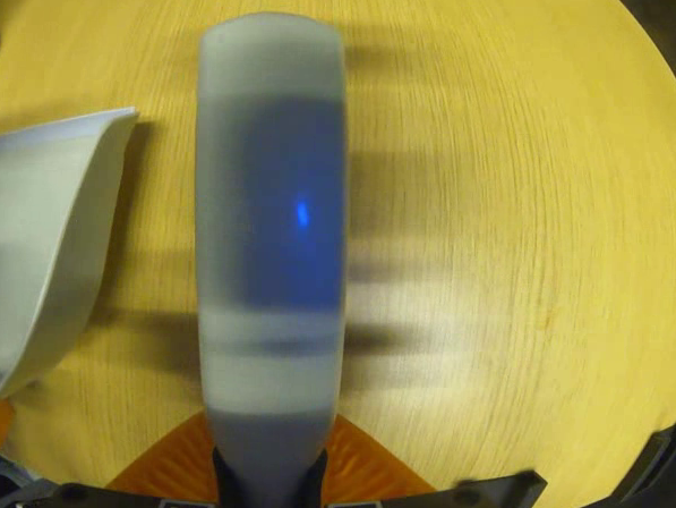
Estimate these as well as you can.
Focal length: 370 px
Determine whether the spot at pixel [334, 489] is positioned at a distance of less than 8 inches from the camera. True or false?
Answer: true
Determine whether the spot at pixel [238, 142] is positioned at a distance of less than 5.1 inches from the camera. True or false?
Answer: true
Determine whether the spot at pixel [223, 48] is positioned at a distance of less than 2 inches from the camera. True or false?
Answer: false
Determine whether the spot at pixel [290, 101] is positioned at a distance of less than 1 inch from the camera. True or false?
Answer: false
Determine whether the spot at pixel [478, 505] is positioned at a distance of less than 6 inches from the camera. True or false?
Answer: true
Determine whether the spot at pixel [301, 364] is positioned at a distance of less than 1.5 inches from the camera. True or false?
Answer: false
